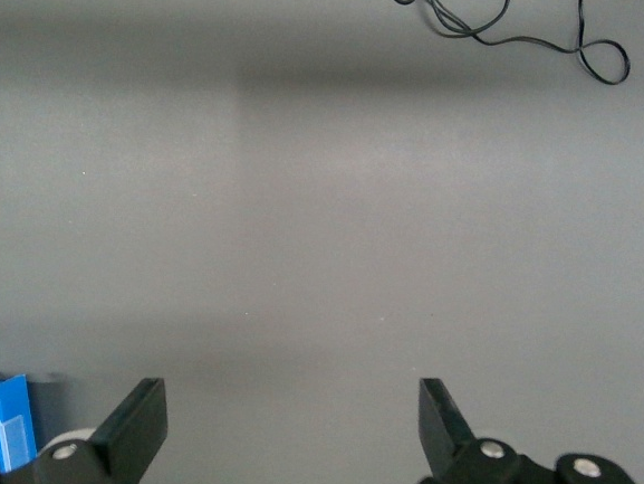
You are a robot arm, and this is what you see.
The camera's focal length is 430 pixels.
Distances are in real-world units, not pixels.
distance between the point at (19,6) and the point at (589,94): 77.2 cm.
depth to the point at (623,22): 58.4 cm.
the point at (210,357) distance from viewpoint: 60.6 cm.
